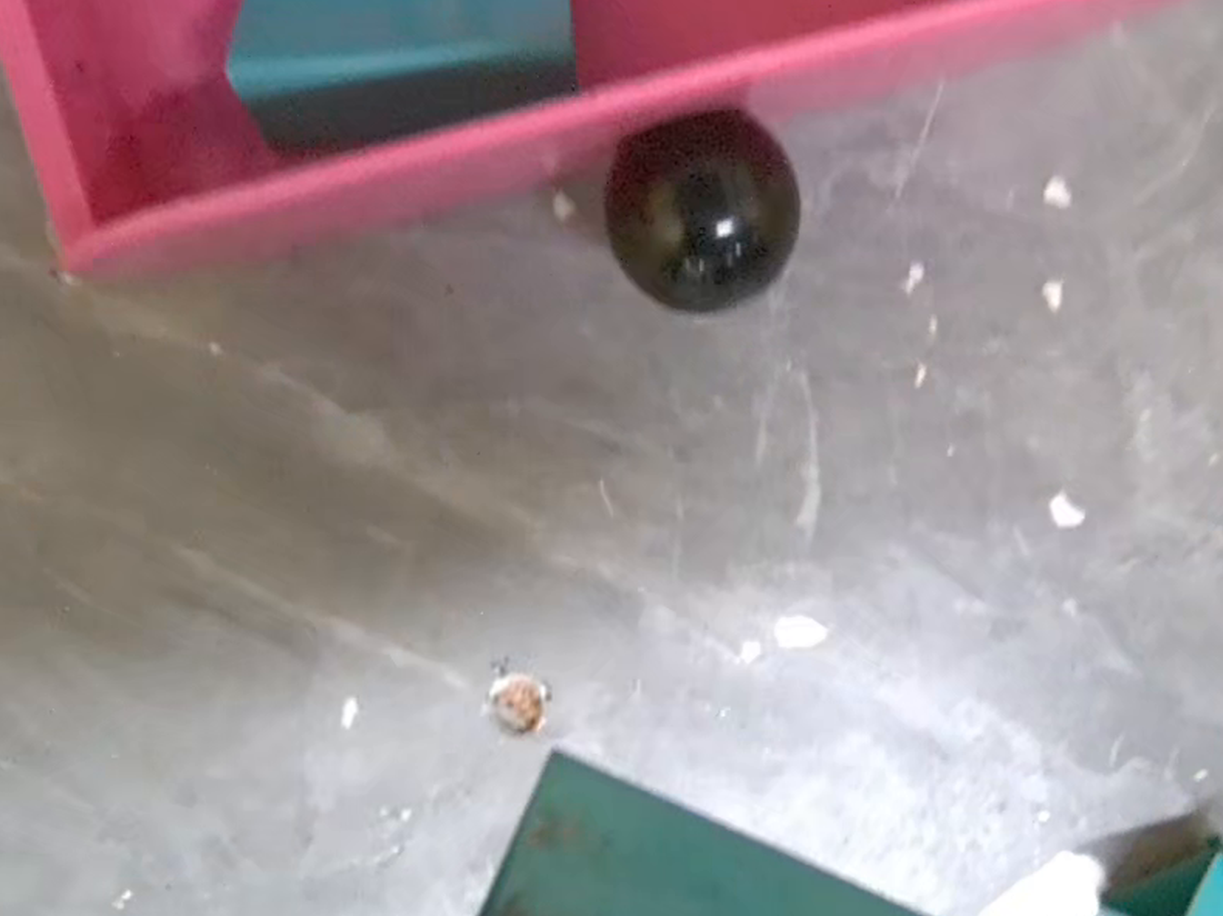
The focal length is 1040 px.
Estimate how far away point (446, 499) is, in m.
0.182
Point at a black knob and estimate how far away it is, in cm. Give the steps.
Position in the image: (700, 209)
Endpoints: (607, 237), (799, 189)
Apparent size = √((799 - 607)² + (237 - 189)²) = 198 px
Real size ≈ 3.0 cm
Distance = focal length × real size / apparent size = 1040 × 3.0 / 198 = 15.8 cm
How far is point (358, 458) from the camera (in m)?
0.180
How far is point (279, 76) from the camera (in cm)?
15.3
